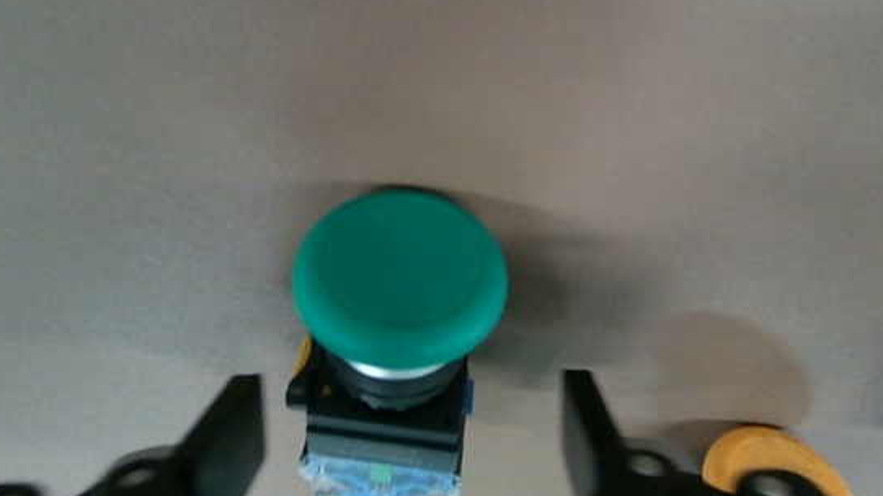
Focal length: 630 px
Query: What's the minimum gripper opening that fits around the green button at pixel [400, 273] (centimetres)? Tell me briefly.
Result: 3.8 centimeters or so.
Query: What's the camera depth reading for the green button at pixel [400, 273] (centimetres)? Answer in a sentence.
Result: Its depth is about 11.3 centimeters.
